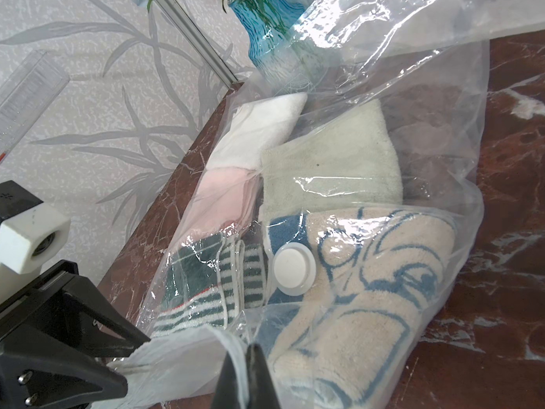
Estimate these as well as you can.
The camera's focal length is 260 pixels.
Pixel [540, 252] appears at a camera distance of 23.3 cm.
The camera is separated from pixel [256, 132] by 49.1 cm.
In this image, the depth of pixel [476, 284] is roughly 24.4 cm.
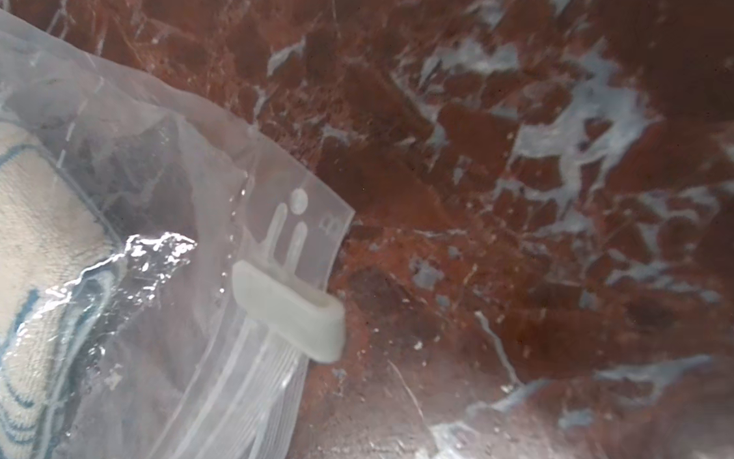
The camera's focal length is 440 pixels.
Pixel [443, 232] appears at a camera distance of 13.0 cm.
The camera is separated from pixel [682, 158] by 11.5 cm.
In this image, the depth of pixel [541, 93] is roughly 11.9 cm.
